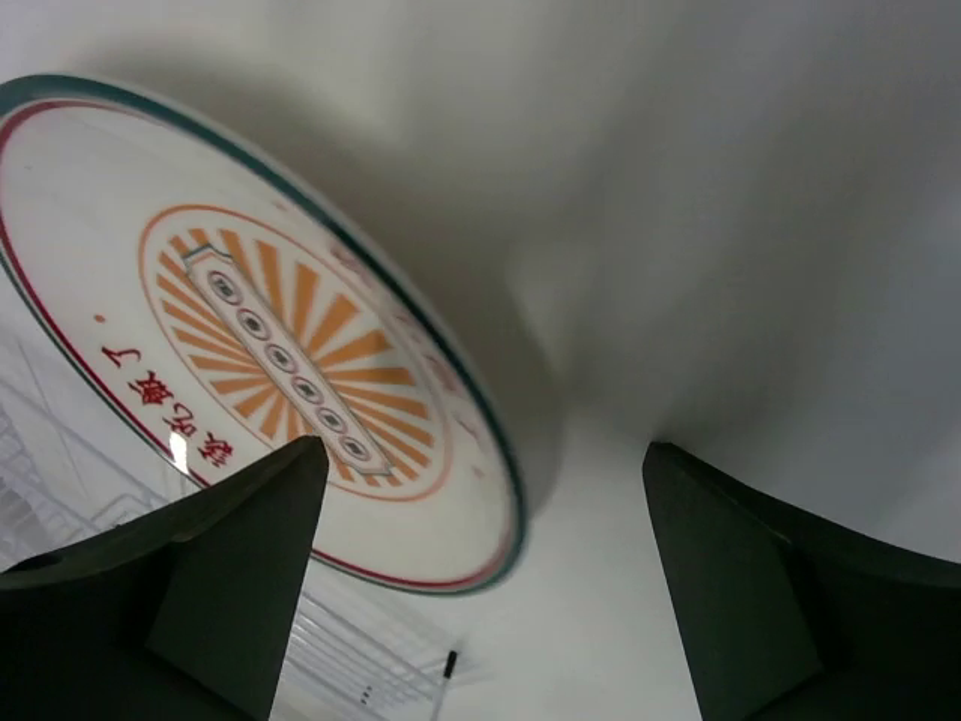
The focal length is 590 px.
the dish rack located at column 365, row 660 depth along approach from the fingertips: 4.3 centimeters
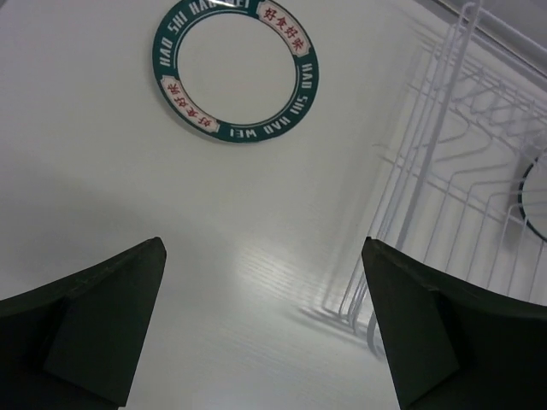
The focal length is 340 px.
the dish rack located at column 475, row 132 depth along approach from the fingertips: 27.4 centimeters
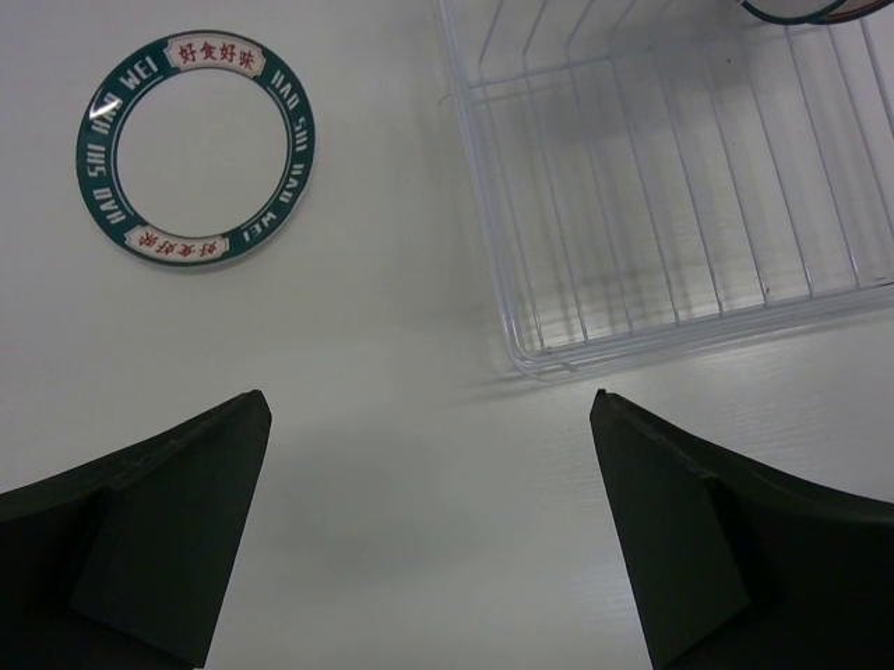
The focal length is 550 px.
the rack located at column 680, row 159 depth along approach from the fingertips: 26.0 centimeters
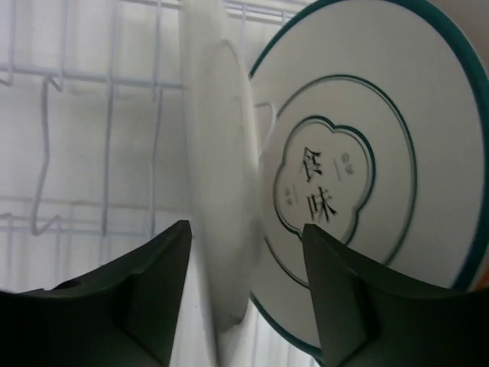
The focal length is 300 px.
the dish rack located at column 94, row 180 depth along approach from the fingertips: 7.6 centimeters
